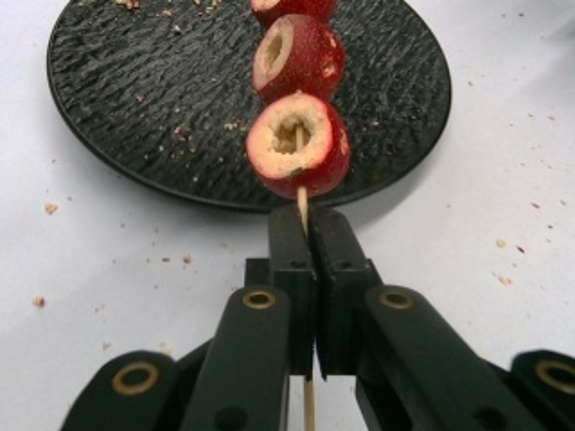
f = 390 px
Q1. For this image, determine the depth of the spot at pixel (198, 223). Use mm. Just the number.
A1. 172

Q2. Hey, which is nearer the camera, the spot at pixel (185, 232) or the spot at pixel (261, 65)?
A2. spot at pixel (261, 65)

Q3. Straight-line distance, the spot at pixel (480, 275) to the spot at pixel (144, 232) in mm? Just the number.
A3. 151

Q4. Give me the range from the camera to the spot at pixel (369, 232). Use mm. Just the number.
A4. 183

Q5. For the spot at pixel (480, 275) and the spot at pixel (304, 108), whose distance to the camera is larger?
A5. spot at pixel (480, 275)

